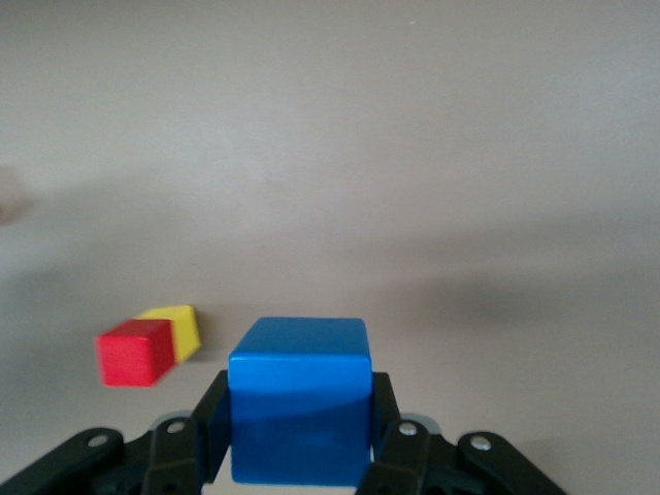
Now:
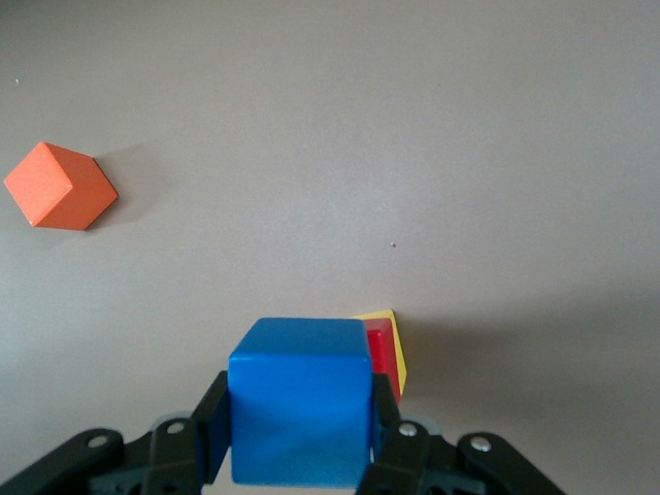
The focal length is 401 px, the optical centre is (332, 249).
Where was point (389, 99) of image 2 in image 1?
[194, 165]
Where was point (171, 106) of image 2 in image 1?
[30, 143]
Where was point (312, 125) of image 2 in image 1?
[141, 176]
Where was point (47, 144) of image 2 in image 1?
out of view
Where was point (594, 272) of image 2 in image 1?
[313, 295]
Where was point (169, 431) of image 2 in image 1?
on the gripper
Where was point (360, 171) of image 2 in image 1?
[174, 214]
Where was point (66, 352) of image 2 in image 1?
out of view
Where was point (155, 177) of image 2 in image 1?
[20, 198]
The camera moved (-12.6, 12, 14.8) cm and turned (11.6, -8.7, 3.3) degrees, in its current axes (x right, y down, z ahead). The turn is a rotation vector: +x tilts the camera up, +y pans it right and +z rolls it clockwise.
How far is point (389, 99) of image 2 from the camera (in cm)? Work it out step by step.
Same point in image 1: (194, 165)
Lens distortion: small
Corrected for the turn = (194, 165) rotated by (-11.6, 8.7, -3.3) degrees = (259, 255)
Parallax in y = 255 - 99 = 156 px
Pixels from centre = 255 - 249 = 6 px
Depth = (focal length · move down - pixels from centre · move ahead) / parallax = (401 · 12 - 6 · 14.8) / 156 = (4812 - 88.8) / 156 = 4723.2 / 156 = 30.3 cm
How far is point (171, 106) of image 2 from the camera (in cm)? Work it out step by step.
Same point in image 1: (30, 143)
Lens distortion: small
Corrected for the turn = (30, 143) rotated by (-11.6, 8.7, -3.3) degrees = (120, 246)
Parallax in y = 246 - 106 = 140 px
Pixels from centre = 246 - 249 = -3 px
Depth = (focal length · move down - pixels from centre · move ahead) / parallax = (401 · 12 - (-3) · 14.8) / 140 = (4812 - (-44.4)) / 140 = 4856.4 / 140 = 34.7 cm
